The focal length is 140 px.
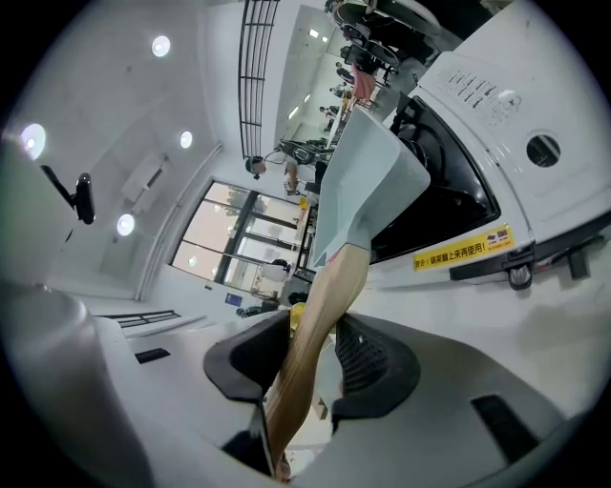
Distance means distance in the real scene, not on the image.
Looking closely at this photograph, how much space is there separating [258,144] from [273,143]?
579 millimetres

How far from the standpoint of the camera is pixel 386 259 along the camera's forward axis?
147 millimetres

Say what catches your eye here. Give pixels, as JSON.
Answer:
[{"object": "pan", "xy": [368, 182]}, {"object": "stove", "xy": [496, 163]}]

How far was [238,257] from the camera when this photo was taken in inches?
155.27

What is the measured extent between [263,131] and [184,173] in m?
2.85

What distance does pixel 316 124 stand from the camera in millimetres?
4175

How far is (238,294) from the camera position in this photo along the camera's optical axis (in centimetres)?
354.5

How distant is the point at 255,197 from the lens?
15.188 ft

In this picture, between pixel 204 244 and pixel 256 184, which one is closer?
pixel 204 244

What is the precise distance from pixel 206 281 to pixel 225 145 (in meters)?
4.72

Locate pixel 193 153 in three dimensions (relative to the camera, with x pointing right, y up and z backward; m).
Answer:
(-3.770, 2.878, -3.437)

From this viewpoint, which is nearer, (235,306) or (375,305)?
(375,305)

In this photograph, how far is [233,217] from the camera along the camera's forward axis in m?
4.25

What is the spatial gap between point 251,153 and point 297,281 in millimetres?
4717

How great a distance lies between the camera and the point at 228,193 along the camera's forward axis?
14.550 feet

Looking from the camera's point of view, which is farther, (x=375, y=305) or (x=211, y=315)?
(x=211, y=315)

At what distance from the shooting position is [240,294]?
11.648ft

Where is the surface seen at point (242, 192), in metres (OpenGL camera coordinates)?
(-2.373, 1.774, -4.569)
